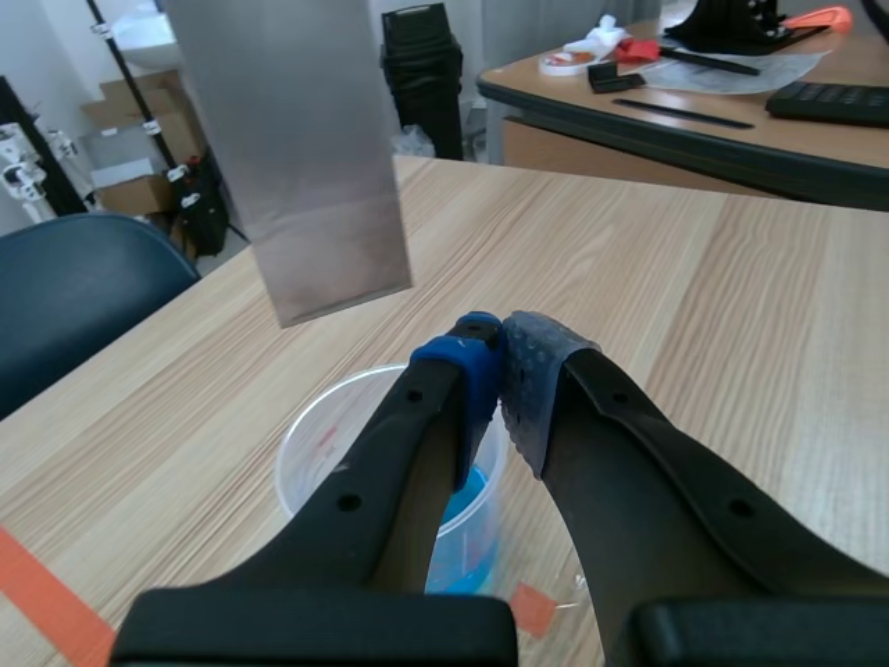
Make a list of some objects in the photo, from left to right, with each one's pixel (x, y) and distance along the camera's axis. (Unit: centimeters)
- dark blue chair: [71, 286]; 47.7 cm
- cardboard box: [153, 193]; 193.2 cm
- cardboard box: [163, 93]; 204.0 cm
- gray metal sheet: [289, 95]; 12.3 cm
- clear plastic cup: [464, 552]; 21.4 cm
- red plastic object: [534, 612]; 24.3 cm
- white tape roll: [563, 63]; 78.9 cm
- red plastic object: [628, 50]; 77.7 cm
- black pen: [671, 53]; 76.6 cm
- black keyboard: [849, 104]; 52.4 cm

